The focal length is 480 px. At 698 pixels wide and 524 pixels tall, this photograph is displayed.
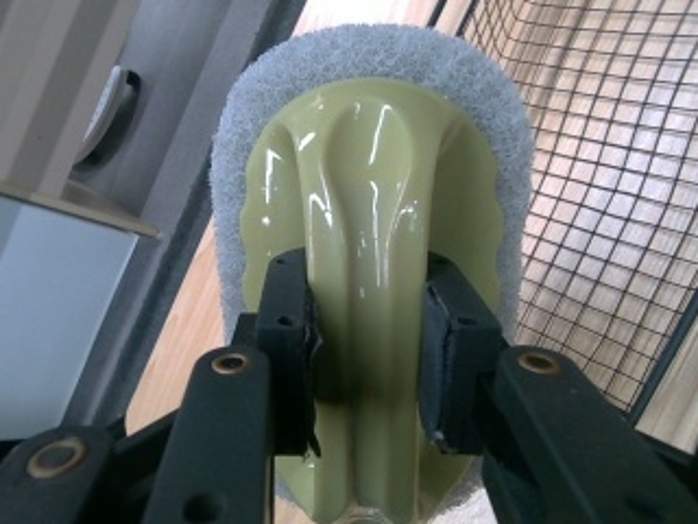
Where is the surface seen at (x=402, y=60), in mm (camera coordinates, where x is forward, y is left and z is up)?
(99, -11, 42)

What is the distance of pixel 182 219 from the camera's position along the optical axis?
143.7 cm

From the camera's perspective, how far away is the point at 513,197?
118mm

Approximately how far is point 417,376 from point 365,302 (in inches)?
0.68

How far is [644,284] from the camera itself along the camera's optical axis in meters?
0.26

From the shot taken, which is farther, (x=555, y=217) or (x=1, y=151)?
(x=1, y=151)

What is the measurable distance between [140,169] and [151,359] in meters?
1.34

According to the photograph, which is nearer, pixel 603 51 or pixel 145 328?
pixel 603 51

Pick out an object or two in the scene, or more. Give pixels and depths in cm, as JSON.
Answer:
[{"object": "glossy pale-green handle", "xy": [371, 197], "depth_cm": 8.7}]

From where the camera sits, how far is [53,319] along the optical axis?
124.4cm

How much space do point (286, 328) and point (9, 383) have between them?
58.27 inches

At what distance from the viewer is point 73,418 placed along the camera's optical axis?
4.546 feet

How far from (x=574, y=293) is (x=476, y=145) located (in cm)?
20.4

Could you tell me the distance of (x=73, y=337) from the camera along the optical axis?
131.0 centimetres

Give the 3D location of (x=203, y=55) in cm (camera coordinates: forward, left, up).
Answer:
(155.5, 48.9, 69.5)

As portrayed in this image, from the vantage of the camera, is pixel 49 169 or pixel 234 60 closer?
pixel 49 169

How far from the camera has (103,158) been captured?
174.7 centimetres

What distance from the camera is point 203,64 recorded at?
5.066 ft
